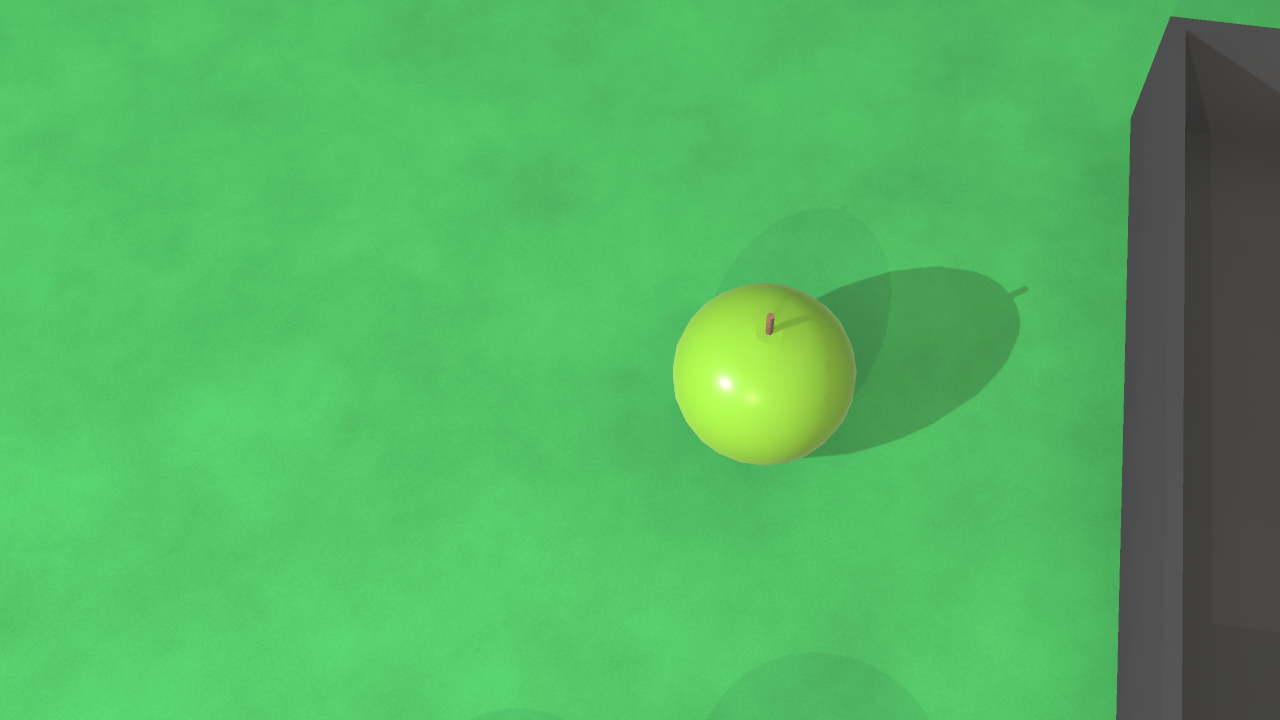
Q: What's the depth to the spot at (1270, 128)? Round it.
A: 0.68 m from the camera.
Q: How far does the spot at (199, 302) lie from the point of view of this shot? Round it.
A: It's about 0.66 m away.
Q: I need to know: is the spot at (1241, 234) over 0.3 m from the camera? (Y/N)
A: Y
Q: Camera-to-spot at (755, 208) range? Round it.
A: Its depth is about 0.68 m.
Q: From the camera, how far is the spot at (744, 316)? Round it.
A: Approximately 0.59 m.
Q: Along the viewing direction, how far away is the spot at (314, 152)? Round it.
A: It's roughly 0.69 m from the lens.
